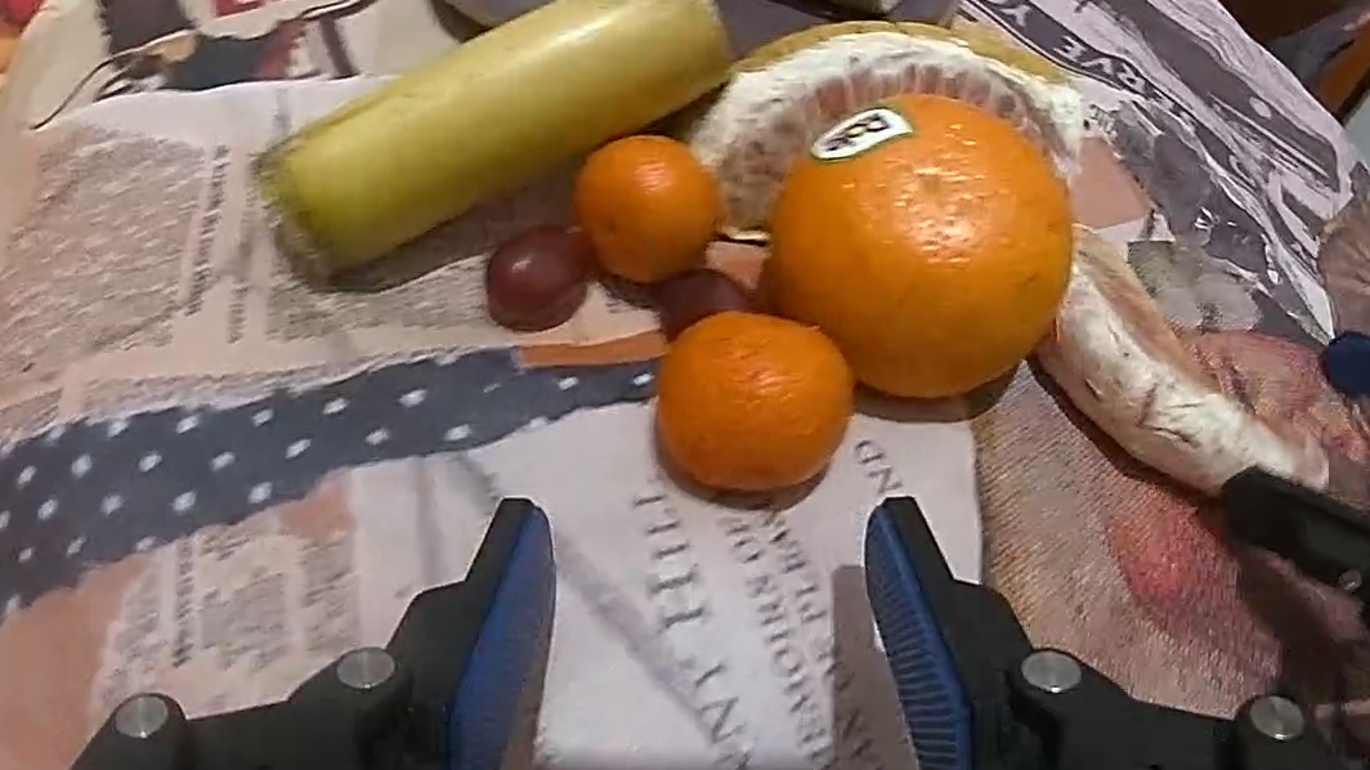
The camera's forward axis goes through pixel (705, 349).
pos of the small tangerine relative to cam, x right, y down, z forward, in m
0.007, 0.014, 0.135

